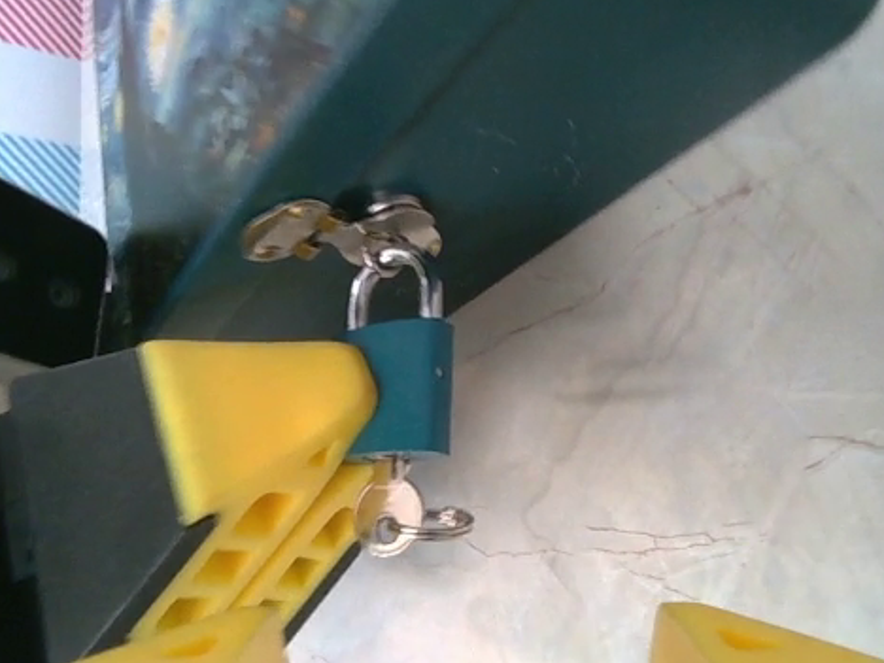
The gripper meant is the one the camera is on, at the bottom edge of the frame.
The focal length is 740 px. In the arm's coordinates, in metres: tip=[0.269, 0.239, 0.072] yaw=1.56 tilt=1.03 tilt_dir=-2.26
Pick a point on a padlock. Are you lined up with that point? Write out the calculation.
Padlock: at (410, 352)
Going straight down, the gripper lands at: (743, 583)
Error right in the picture ~ -0.033 m
Error up in the picture ~ 0.042 m
Picture right, in the arm's axes = (cos(yaw), sin(yaw)) = (cos(1.56), sin(1.56)) = (0.011, 1.000)
Picture up, in the arm's axes = (-sin(yaw), cos(yaw)) = (-1.000, 0.011)
Move = error right * picture right + error up * picture up = -0.033 * (0.011, 1.000) + 0.042 * (-1.000, 0.011) = (-0.042, -0.033) m
New position = tip + move = (0.269, 0.239) + (-0.042, -0.033) = (0.227, 0.206) m
Length of the move = sqrt((-0.042)**2 + (-0.033)**2) = 0.053 m
Lined up (within 0.02 m)? 0.053 >= 0.02, so no
